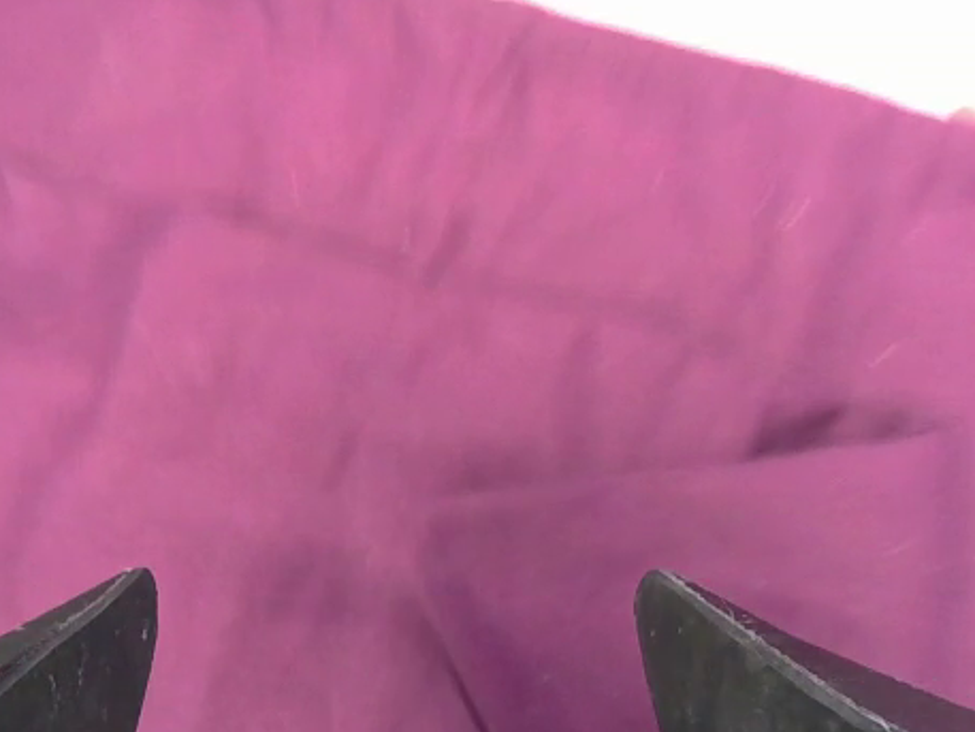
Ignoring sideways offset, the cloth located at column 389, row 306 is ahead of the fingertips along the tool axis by 10 cm.
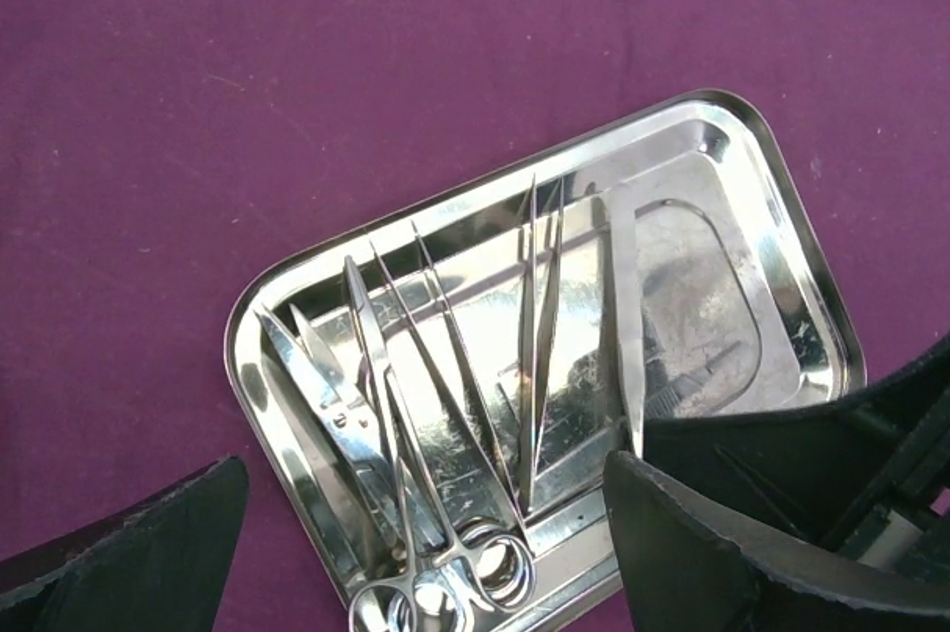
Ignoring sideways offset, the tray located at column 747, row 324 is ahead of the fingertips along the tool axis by 11 cm.
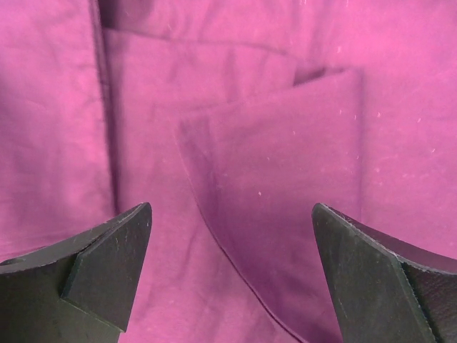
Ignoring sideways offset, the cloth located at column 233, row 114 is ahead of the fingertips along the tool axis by 8 cm.
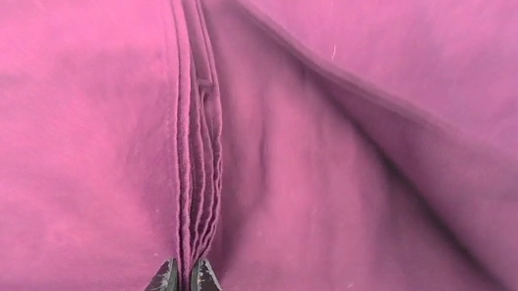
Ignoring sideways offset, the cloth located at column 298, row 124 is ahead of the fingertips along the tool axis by 9 cm.
